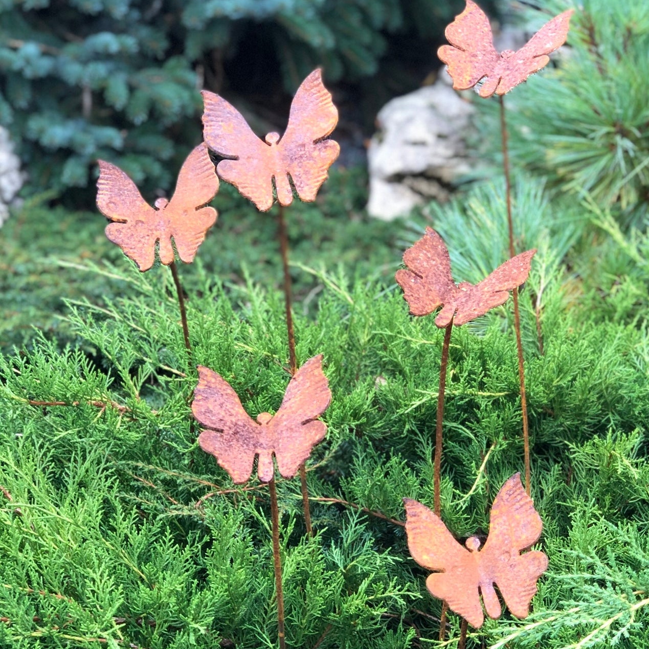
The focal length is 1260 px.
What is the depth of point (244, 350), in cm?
97.2
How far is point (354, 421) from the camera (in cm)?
92.4
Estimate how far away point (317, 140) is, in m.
0.781
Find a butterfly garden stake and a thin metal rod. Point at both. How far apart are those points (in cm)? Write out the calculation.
Butterfly garden stake: pixel (501, 81), depth ≈ 84.9 cm
Thin metal rod: pixel (515, 301), depth ≈ 88.8 cm
Gap across the image ≈ 14.8 cm
Depth gap = 88.8 - 84.9 = 3.9 cm
Distance = √(gap across the image² + depth gap²) = √(14.8² + 3.9²) = 15.3 cm
